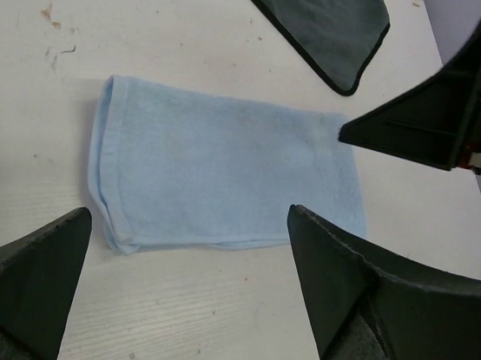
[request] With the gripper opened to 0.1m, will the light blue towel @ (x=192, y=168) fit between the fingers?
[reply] no
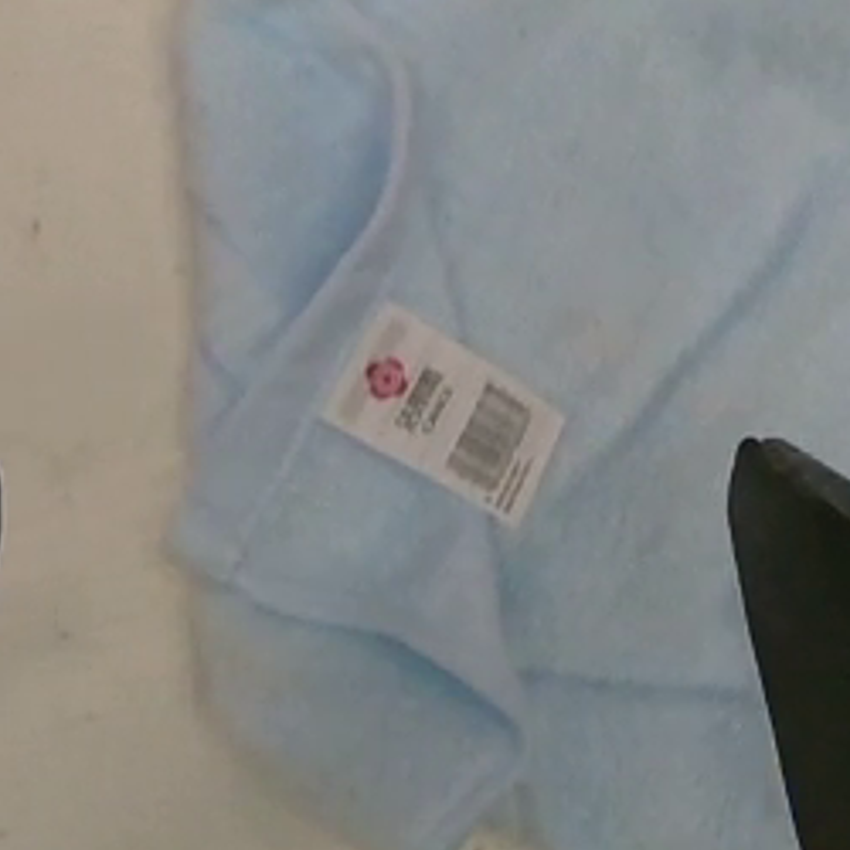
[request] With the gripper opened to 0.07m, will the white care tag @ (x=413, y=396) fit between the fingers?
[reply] yes
